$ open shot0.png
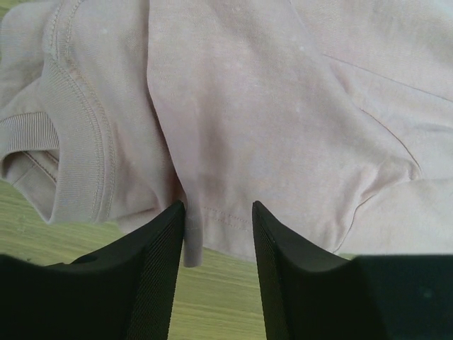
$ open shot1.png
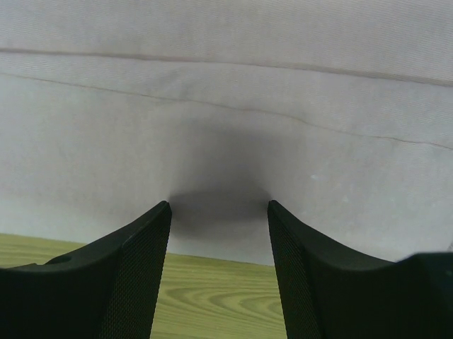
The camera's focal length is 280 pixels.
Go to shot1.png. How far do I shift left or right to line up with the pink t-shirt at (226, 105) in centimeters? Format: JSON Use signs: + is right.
{"right_cm": 0.5}
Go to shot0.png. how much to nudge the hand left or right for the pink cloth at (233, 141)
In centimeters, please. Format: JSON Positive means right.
{"right_cm": 0.9}
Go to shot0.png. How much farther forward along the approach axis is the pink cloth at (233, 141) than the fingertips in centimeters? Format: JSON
{"answer_cm": 4.2}
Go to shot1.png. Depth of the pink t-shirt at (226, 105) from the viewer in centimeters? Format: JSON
{"answer_cm": 13.4}
